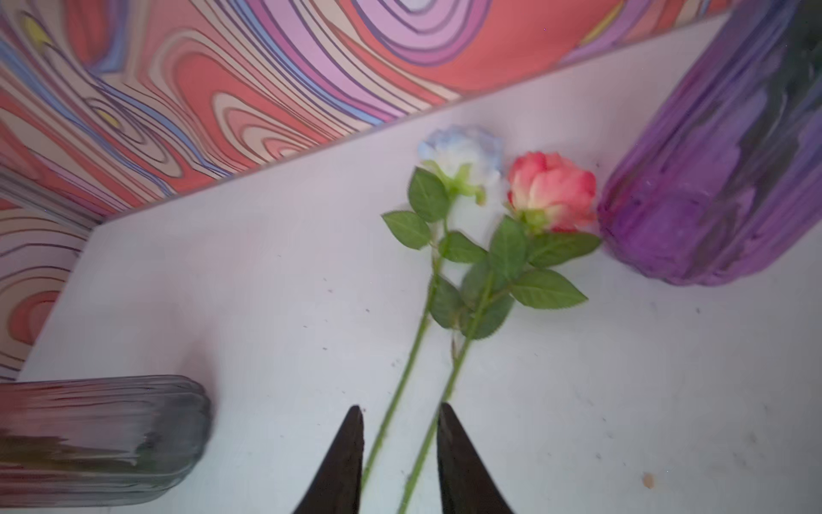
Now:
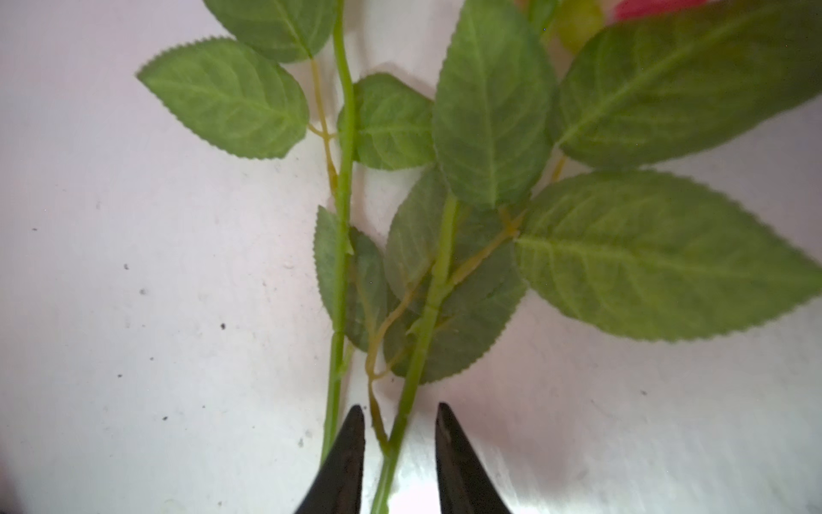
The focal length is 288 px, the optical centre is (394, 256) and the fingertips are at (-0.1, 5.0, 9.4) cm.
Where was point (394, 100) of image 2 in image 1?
[461, 240]
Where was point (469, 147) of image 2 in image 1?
[500, 257]
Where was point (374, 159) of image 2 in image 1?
[450, 257]
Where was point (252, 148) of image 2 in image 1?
[411, 245]
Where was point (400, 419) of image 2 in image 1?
[462, 352]
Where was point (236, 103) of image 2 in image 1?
[409, 230]
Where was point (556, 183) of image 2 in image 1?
[526, 271]
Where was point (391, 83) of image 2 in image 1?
[460, 235]
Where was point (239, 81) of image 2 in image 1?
[412, 224]
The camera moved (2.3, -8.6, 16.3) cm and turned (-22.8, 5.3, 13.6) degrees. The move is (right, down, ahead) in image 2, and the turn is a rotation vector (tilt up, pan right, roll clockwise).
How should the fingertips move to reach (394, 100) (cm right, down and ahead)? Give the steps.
Same point in image 1: (461, 240)
Lens distortion: small
Corrected for the turn = (461, 240) rotated by (22.8, -5.3, -13.6) degrees = (419, 104)
Disparity in x = 419 − 394 = 25 px
Pixels from centre = 419 − 394 = 25 px
Depth = (focal length × move right − pixels from centre × move ahead) / disparity = (288 × 2.3 − 25 × 16.3) / 25 = (662.4 − 407.5) / 25 = 254.9 / 25 = 10.2 cm
Right of the camera ≈ 0.0 cm
Down from the camera ≈ -5.2 cm
Offset = (right, down, depth) − fingertips = (0.0, -5.2, 10.2) − (-0.1, 5.0, 9.4) = (0.1, -10.2, 0.8) cm
If I closed now, would that point be between the fingertips? no
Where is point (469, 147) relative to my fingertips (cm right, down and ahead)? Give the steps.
Same point in image 1: (500, 257)
Lens distortion: small, but non-square pixels can throw off triangulation
Depth by eye ≈ 7.7 cm
Right of the camera ≈ 2.0 cm
Down from the camera ≈ -2.7 cm
Offset = (right, down, depth) − fingertips = (2.0, -2.7, 7.7) − (-0.1, 5.0, 9.4) = (2.1, -7.7, -1.7) cm
If I closed now, would that point be between the fingertips? no
